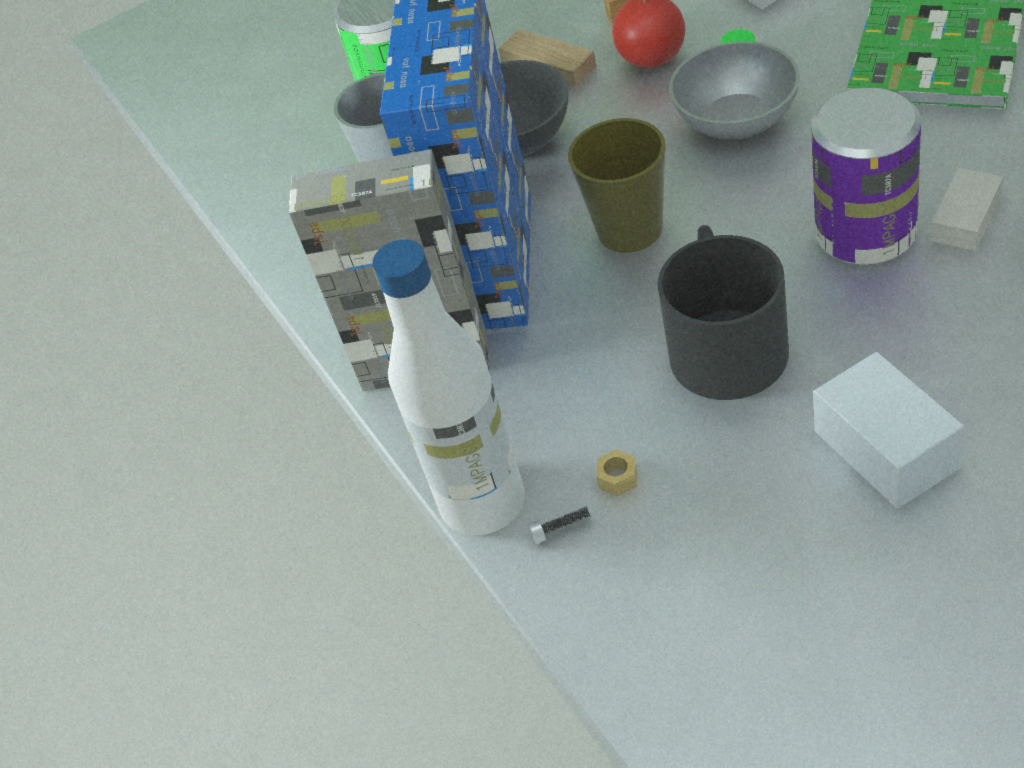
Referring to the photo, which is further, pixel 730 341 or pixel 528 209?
pixel 528 209

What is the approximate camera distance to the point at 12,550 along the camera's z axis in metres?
2.07

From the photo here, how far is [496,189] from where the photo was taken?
977 mm

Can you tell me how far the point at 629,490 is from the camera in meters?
0.94

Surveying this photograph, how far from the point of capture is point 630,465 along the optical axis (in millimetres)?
940

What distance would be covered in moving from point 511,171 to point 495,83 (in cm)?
6.9

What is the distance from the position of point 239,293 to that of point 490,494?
4.954 feet

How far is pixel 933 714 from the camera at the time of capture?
31.56 inches

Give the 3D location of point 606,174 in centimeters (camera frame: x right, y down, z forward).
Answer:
(7.3, -16.3, 109.7)

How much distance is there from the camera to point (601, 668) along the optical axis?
0.86 meters

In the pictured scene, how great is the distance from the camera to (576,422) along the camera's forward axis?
0.99m

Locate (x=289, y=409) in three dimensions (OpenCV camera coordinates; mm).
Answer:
(-339, 39, 2149)

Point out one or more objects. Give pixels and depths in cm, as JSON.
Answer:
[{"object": "cup", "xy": [628, 200], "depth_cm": 104.1}, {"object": "bolt", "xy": [556, 524], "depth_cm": 92.4}]

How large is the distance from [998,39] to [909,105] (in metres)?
0.23

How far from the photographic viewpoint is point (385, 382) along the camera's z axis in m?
1.04

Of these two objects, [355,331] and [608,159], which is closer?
[355,331]

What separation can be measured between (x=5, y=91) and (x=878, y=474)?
2444 millimetres
